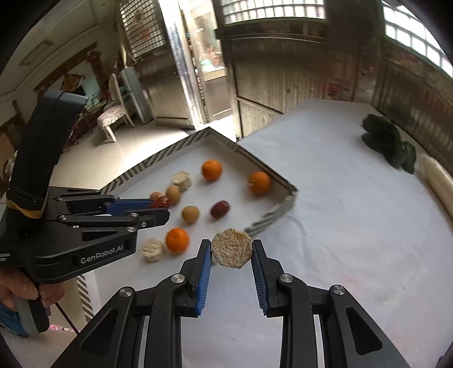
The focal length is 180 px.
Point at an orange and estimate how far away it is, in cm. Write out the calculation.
Pixel: (177, 240)
Edge pixels: (165, 240), (189, 240)
Span in the image = 189 - 165 = 24 px
Physical span ≈ 2.9 cm
Distance = focal length × physical span / span in the image = 180 × 2.9 / 24 = 21.8 cm
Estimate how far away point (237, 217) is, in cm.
23.3
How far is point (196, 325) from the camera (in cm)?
15.7
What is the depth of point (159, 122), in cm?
215.4
